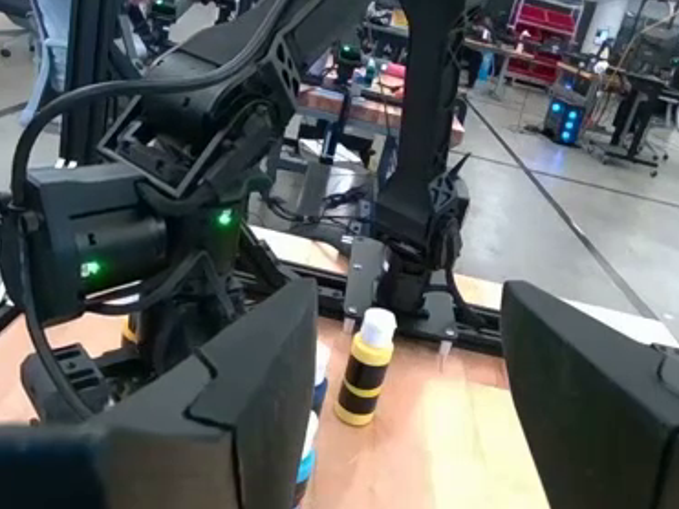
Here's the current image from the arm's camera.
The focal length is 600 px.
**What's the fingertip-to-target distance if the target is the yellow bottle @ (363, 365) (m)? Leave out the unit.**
0.389

